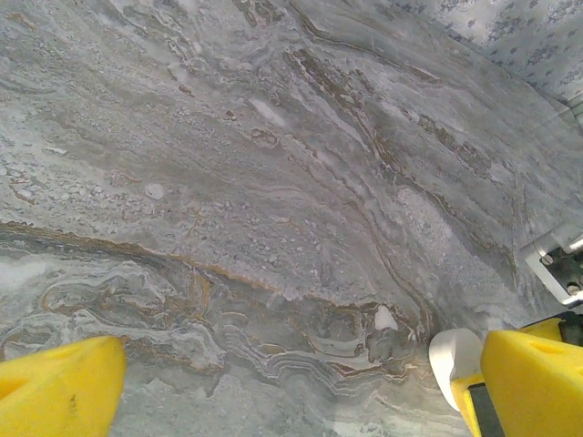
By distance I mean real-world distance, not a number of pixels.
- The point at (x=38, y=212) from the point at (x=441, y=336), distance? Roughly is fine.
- 0.27 m
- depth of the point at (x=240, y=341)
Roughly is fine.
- 0.20 m
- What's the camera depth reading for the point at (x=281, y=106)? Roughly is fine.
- 0.29 m
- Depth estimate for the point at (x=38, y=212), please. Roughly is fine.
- 0.18 m
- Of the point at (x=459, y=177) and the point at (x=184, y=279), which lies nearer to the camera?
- the point at (x=184, y=279)
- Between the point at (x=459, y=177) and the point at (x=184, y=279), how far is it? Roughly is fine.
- 0.31 m
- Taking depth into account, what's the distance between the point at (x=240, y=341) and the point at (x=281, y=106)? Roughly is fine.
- 0.18 m
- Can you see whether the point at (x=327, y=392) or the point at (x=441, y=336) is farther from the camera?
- the point at (x=441, y=336)
